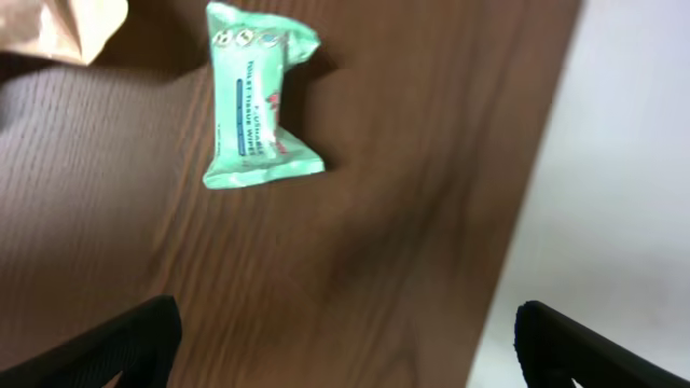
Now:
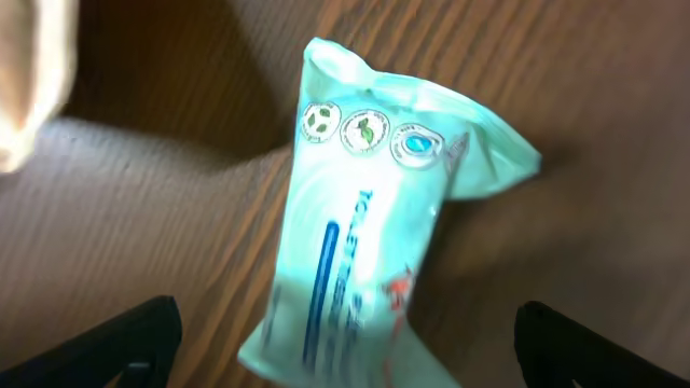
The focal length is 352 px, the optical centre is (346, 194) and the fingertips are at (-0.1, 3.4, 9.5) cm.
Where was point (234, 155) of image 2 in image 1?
[177, 72]
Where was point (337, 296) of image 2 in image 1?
[248, 109]
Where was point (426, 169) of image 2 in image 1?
[273, 47]
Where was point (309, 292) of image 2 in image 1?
[235, 113]
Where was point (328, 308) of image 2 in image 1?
[245, 117]
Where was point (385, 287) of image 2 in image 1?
[267, 99]
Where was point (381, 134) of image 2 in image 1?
[252, 36]
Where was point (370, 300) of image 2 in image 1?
[262, 105]
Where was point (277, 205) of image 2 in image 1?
[207, 98]
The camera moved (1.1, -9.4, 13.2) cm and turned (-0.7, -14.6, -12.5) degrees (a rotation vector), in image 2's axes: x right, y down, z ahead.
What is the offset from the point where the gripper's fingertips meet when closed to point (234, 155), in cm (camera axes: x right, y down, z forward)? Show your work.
Same point in image 1: (177, 72)
Lens distortion: small
Without the rotation = (177, 72) rotated by (0.7, 14.6, 12.5) degrees = (304, 54)
Disparity in y = 54 − 155 = -101 px
Pixels from centre = 54 − 194 = -140 px
Depth = (focal length × move down − pixels from centre × move ahead) ÷ disparity = (352 × (-9.4) − (-140) × 13.2) ÷ (-101) = (-3308.8 − (-1848)) ÷ (-101) = -1460.8 ÷ (-101) = 14.5 cm
Right of the camera = (x − centre x) × depth ÷ focal length = (234 − 346) × 14.5 ÷ 352 = -4.6 cm
Down from the camera = (y − centre y) × depth ÷ focal length = (155 − 194) × 14.5 ÷ 352 = -1.6 cm
Offset = (right, down, depth) − fingertips = (-4.6, -1.6, 14.5) − (-0.1, 3.4, 9.5) = (-4.5, -5.0, 5.0) cm
Between the fingers? no
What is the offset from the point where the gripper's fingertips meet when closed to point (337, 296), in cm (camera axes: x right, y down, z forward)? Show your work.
Same point in image 1: (248, 109)
Lens distortion: small
Without the rotation = (248, 109) rotated by (0.7, 14.6, 12.5) degrees = (360, 98)
Disparity in y = 98 − 296 = -198 px
Pixels from centre = 98 − 194 = -96 px
Depth = (focal length × move down − pixels from centre × move ahead) ÷ disparity = (352 × (-9.4) − (-96) × 13.2) ÷ (-198) = (-3308.8 − (-1267.2)) ÷ (-198) = -2041.6 ÷ (-198) = 10.3 cm
Right of the camera = (x − centre x) × depth ÷ focal length = (337 − 346) × 10.3 ÷ 352 = -0.3 cm
Down from the camera = (y − centre y) × depth ÷ focal length = (296 − 194) × 10.3 ÷ 352 = 3.0 cm
Offset = (right, down, depth) − fingertips = (-0.3, 3.0, 10.3) − (-0.1, 3.4, 9.5) = (-0.2, -0.4, 0.8) cm
Between the fingers? maybe
